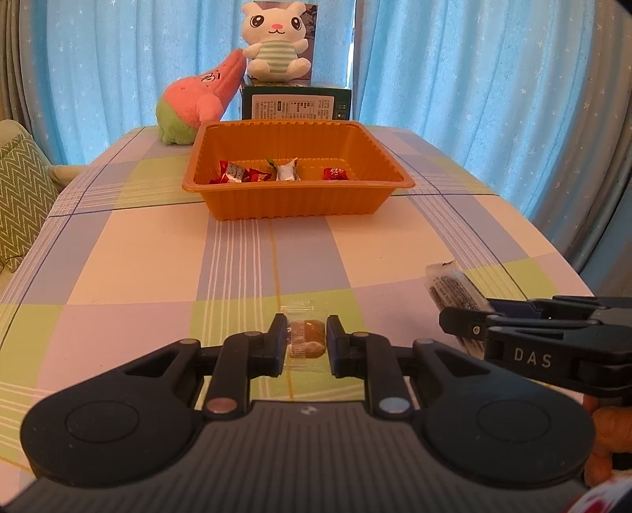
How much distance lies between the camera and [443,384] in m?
0.065

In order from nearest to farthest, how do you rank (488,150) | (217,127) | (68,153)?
(217,127), (488,150), (68,153)

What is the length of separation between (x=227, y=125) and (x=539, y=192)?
1.107 metres

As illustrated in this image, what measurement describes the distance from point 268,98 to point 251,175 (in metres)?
0.181

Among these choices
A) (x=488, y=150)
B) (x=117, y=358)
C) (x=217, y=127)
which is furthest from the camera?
(x=488, y=150)

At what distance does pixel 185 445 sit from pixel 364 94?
93.8 centimetres

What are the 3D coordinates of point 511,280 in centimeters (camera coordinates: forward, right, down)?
(30.5, 25.4, 3.9)

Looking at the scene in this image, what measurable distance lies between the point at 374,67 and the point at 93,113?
103.6cm

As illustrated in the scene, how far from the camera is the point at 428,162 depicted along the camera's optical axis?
0.569 meters

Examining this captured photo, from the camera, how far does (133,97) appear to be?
2.573 feet

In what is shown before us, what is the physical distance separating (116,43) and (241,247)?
0.965m

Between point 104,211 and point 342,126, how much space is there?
1.309 ft

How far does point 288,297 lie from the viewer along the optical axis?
0.267m

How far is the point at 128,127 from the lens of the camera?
0.861 m

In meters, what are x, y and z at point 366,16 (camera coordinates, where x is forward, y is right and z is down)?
(0.582, 0.150, -0.607)

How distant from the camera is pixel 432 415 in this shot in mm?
53

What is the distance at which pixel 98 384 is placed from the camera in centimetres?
5.6

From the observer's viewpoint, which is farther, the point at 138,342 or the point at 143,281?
the point at 143,281

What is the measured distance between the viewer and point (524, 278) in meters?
0.311

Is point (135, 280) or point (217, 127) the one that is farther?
point (217, 127)

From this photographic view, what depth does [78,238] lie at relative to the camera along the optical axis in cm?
29.5

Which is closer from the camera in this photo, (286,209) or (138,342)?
(138,342)

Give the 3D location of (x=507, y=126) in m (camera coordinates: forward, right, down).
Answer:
(0.761, 0.665, -0.412)
